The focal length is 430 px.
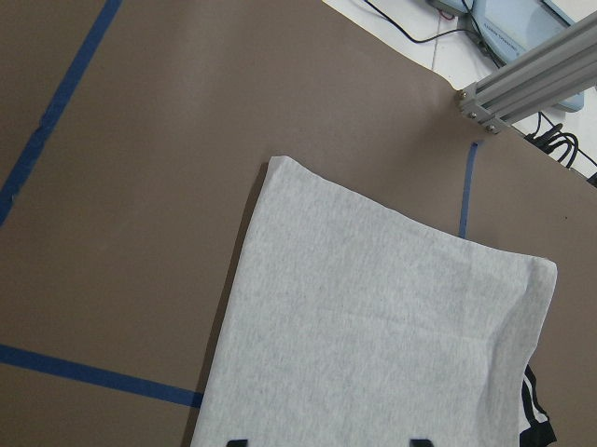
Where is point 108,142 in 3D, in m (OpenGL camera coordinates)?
(-0.140, 0.062, -0.320)

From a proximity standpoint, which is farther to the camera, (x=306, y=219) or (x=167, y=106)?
(x=306, y=219)

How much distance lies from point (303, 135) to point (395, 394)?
0.822 feet

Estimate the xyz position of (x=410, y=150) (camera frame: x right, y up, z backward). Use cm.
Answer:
(12.1, 8.2, -46.9)

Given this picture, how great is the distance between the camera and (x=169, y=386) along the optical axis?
301 millimetres

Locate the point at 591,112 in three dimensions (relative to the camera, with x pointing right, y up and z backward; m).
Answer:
(0.610, 0.238, -0.899)

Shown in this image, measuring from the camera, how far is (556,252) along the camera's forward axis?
554 mm

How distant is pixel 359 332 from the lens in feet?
1.26

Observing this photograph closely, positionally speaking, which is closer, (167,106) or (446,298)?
(167,106)

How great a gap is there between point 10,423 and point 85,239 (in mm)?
118

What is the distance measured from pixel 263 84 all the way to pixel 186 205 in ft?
0.46

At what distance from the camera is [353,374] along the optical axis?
1.222 feet

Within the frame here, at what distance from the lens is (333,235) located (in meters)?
0.39

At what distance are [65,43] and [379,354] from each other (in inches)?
14.09

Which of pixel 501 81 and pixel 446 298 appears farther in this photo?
pixel 501 81

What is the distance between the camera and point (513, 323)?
480 mm

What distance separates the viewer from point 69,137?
1.010 ft

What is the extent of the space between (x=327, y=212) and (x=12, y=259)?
0.24 meters

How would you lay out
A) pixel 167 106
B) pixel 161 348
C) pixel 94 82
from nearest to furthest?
pixel 161 348, pixel 94 82, pixel 167 106

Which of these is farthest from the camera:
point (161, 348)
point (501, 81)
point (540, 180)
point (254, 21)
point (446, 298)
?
point (540, 180)

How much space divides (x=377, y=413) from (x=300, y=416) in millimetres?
75

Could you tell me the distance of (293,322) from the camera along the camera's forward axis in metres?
0.35

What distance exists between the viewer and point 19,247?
27.8 centimetres
